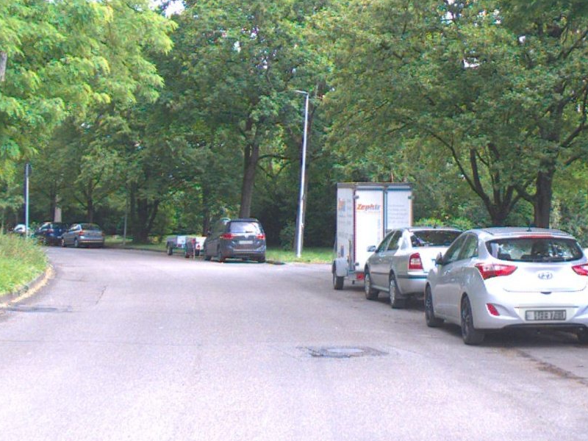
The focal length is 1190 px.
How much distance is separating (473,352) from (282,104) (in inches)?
1267

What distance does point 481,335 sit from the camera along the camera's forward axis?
15.1m

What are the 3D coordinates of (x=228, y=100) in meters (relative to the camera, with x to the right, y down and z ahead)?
(-2.61, -4.68, 48.82)

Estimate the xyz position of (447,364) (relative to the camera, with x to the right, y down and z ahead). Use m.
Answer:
(1.73, 1.54, 13.27)

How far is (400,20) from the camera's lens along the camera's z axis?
2672 cm

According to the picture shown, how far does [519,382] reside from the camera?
1172 cm

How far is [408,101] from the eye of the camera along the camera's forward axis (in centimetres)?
2867

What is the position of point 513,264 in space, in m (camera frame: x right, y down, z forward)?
(2.77, 0.53, 14.79)

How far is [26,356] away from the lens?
44.8 feet

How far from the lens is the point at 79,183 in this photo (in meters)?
80.0

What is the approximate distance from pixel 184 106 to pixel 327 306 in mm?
28946

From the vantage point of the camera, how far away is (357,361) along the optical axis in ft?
43.7

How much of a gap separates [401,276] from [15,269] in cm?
765

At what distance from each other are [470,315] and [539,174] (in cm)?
1378

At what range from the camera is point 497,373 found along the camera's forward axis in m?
12.4

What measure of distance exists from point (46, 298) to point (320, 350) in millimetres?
10089

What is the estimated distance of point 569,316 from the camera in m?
14.6
